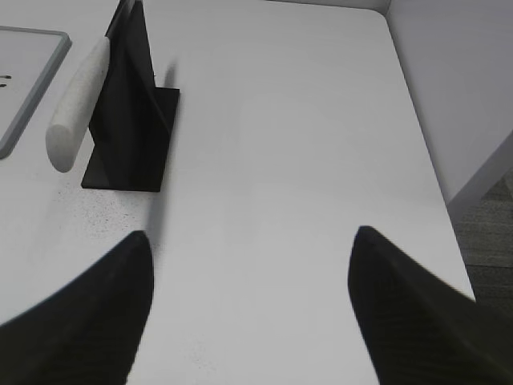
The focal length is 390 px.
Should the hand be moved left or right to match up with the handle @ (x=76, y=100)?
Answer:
Relative to my fingers, the handle @ (x=76, y=100) is on my left.
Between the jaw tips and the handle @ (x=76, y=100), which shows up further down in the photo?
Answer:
The jaw tips are further down in the photo.
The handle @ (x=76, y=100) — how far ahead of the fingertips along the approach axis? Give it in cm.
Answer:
The approach-axis offset between the TCP and the handle @ (x=76, y=100) is 17.3 cm.
